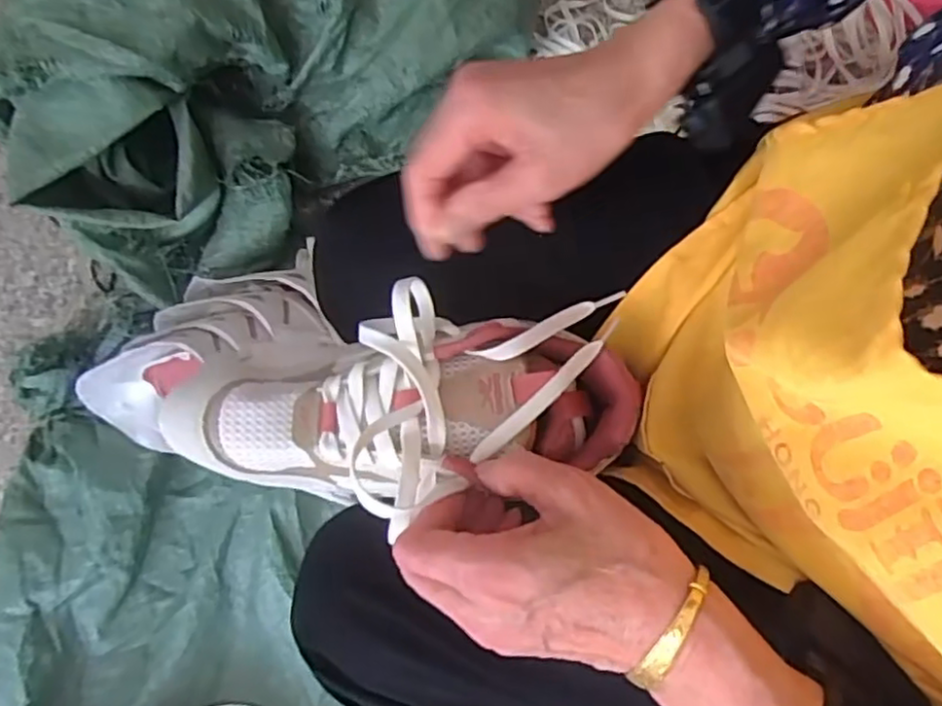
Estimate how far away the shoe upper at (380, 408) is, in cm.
34.8
